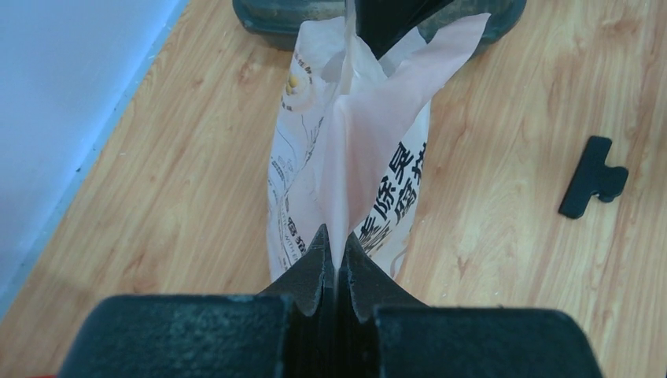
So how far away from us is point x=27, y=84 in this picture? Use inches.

16

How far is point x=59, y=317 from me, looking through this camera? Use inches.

16

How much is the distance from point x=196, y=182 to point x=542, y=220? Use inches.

16

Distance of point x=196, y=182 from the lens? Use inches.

17

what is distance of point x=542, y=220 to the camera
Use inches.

15

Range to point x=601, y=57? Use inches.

16

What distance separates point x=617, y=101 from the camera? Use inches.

15

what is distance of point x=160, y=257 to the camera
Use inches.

17

